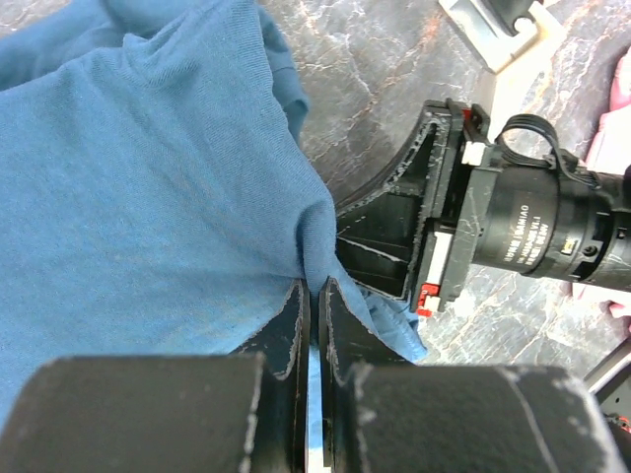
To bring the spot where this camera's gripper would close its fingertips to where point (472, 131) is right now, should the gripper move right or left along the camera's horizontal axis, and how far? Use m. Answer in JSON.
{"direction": "right", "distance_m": 0.066}

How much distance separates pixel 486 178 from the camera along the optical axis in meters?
0.159

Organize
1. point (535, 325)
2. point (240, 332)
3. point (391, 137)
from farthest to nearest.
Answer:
1. point (535, 325)
2. point (391, 137)
3. point (240, 332)

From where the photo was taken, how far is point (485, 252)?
18.4 centimetres

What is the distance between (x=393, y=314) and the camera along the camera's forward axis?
0.238 metres

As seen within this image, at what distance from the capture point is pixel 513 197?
17.4 cm

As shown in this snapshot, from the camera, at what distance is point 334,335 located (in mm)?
89

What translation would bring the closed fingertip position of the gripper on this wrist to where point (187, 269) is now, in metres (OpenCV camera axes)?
(-0.053, -0.006, 0.010)

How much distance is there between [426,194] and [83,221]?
5.89 inches

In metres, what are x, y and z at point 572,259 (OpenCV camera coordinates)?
(0.115, 0.010, 0.175)

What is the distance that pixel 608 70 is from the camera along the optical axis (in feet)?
1.054

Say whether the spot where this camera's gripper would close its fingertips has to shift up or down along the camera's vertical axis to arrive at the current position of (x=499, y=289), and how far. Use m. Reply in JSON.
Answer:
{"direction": "down", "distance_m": 0.024}

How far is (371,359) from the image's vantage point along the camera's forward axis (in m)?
0.076

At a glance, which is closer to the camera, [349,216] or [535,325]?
[349,216]

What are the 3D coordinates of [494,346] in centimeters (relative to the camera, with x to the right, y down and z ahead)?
(15.2, 9.5, 33.6)

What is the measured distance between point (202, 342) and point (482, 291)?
240 millimetres

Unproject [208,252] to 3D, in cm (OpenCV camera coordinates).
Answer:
(-4.6, 0.6, 15.8)

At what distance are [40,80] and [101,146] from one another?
3.4 centimetres

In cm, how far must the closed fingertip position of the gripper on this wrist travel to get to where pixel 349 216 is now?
6.8

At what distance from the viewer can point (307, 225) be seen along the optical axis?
0.144 metres

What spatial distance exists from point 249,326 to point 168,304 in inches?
1.41

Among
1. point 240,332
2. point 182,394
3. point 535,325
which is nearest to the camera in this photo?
point 182,394

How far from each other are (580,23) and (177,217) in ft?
1.111

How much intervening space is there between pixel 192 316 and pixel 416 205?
0.118 metres

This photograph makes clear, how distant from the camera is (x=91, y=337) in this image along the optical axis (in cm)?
16.3

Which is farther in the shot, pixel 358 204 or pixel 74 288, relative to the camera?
pixel 358 204

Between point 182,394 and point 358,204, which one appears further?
point 358,204
